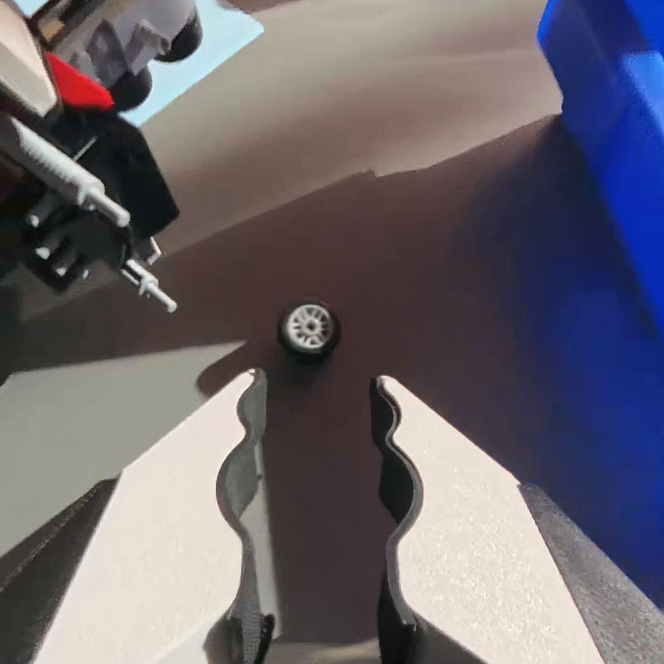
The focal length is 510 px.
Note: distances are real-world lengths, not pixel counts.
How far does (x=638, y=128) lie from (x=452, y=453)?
0.403 feet

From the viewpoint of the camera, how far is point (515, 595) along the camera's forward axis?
2.70 inches

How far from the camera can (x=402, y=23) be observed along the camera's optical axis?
0.860ft

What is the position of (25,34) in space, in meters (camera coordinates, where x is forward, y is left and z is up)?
(0.123, 0.065, 0.060)

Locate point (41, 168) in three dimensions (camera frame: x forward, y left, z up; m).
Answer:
(0.119, 0.063, 0.033)

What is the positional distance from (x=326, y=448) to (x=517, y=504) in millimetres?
83

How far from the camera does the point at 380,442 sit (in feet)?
0.43

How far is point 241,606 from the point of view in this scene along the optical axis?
0.216 feet

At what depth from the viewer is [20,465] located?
0.513 feet

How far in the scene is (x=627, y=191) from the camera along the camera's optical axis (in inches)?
6.68

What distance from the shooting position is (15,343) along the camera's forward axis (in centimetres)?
17.8

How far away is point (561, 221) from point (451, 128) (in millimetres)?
60

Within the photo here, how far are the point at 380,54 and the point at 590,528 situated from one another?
212 mm

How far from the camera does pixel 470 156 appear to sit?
225 millimetres

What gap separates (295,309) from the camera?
0.17 m

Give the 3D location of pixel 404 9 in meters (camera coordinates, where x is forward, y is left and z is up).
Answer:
(0.266, -0.033, 0.140)
